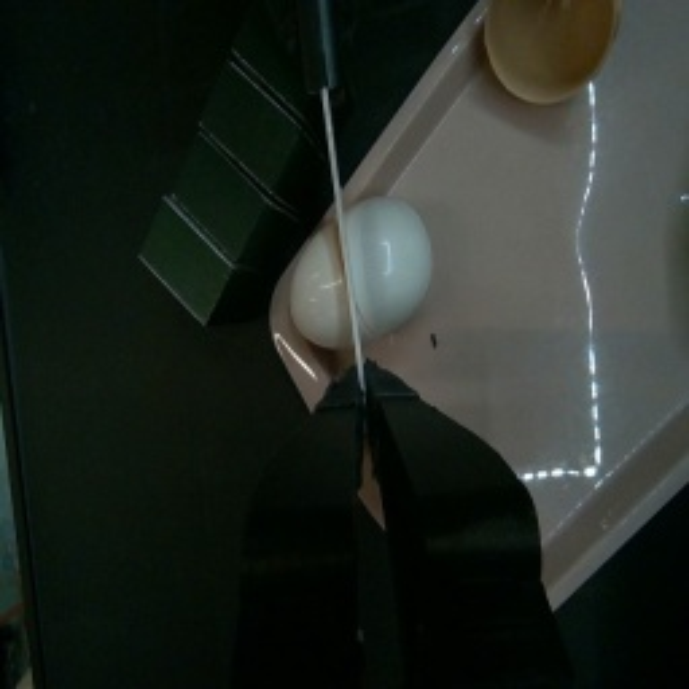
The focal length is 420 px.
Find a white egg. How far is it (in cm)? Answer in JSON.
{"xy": [391, 267], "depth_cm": 15.8}
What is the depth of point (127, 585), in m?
0.22
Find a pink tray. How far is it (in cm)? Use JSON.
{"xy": [577, 257], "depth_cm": 17.4}
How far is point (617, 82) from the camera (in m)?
0.17
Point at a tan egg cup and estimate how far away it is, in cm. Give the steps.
Location: (553, 41)
Edge pixels: (488, 52), (606, 52)
Span in pixels = 606 - 488 = 118 px
Physical span ~ 4.1 cm
Distance = focal length * physical span / span in pixels = 420 * 4.1 / 118 = 14.6 cm
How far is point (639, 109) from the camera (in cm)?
16.8
